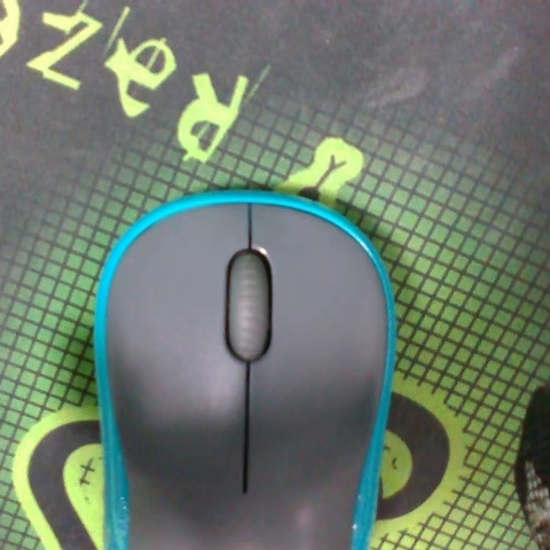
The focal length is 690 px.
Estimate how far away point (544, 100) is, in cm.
14.0
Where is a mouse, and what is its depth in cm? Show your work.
Position in the image: (246, 312)
Edge pixels: (96, 370), (392, 370)
Apparent size = 392 - 96 = 296 px
Physical size ≈ 5.7 cm
Distance from the camera = focal length · physical size / apparent size = 690 · 5.7 / 296 = 13.3 cm
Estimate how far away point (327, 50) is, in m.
0.138
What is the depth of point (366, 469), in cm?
13.2
